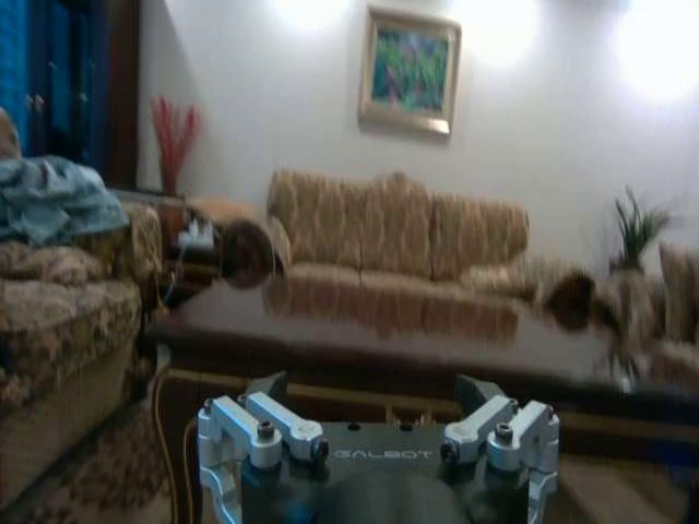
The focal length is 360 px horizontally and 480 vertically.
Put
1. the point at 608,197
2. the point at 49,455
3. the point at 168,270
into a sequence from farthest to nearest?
the point at 608,197 → the point at 168,270 → the point at 49,455

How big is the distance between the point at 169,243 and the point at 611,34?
3.706 meters

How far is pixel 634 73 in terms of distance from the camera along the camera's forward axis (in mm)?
3036

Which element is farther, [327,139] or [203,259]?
[327,139]

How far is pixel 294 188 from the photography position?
2.709 metres

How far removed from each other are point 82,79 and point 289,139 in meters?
1.497

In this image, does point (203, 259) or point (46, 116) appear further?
point (46, 116)

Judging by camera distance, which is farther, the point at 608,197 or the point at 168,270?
the point at 608,197

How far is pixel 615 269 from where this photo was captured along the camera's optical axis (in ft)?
9.509

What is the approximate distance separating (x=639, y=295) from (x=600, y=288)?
7.05 inches

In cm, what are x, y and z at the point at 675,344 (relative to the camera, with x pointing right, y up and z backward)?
(158.6, -30.0, -172.6)

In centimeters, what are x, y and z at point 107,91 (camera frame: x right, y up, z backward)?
(-176.1, 92.7, -252.0)

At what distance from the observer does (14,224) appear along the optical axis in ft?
4.333

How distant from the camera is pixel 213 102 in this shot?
292.8 centimetres

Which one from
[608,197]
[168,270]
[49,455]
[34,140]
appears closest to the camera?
[49,455]

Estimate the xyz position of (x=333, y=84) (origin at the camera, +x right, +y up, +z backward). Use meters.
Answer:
(-0.166, 1.127, -2.962)

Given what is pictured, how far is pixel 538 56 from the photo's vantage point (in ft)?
9.815

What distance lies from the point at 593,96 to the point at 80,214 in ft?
12.114

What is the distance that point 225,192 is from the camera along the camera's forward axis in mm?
2982

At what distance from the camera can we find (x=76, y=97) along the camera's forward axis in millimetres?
2542

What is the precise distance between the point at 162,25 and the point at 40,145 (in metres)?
1.121

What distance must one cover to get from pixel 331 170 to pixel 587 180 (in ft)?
7.373

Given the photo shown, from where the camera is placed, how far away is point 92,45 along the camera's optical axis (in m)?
2.466
